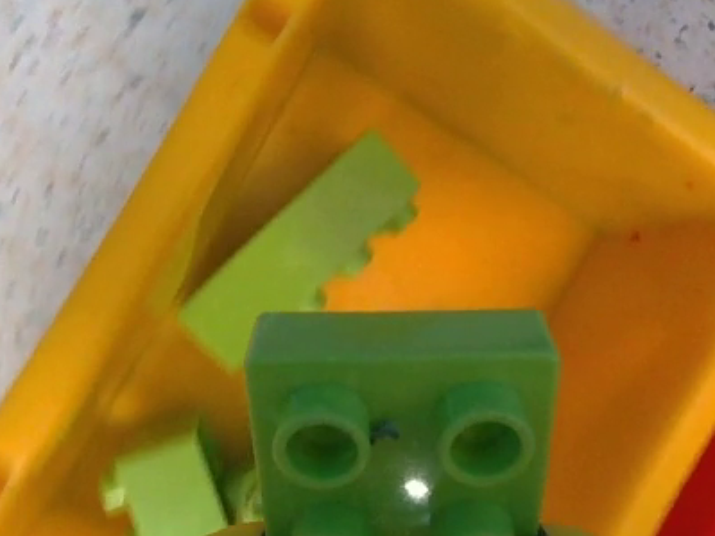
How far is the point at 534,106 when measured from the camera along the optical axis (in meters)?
0.153

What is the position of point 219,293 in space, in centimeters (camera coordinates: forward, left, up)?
(16.0, 3.1, -0.6)

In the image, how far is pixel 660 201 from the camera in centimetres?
16.2

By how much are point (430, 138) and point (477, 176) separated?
0.057 feet

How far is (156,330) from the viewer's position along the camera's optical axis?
184 mm

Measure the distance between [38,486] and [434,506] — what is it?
87 mm

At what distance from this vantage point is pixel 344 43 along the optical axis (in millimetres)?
182

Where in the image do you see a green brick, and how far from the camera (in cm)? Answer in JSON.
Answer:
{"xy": [404, 420], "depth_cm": 7.1}

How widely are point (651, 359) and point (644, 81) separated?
0.060m

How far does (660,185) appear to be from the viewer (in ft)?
0.507

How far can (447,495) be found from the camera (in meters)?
0.074

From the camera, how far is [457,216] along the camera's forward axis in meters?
0.203

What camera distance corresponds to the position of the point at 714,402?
13.6cm

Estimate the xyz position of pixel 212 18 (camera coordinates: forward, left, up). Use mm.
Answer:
(194, 39, 67)

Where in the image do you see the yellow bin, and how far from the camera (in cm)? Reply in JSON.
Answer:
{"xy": [536, 77], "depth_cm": 14.2}

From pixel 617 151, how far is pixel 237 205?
0.098 metres

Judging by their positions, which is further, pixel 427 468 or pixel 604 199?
pixel 604 199

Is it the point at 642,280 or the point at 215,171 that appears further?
the point at 642,280

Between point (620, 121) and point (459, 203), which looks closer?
point (620, 121)
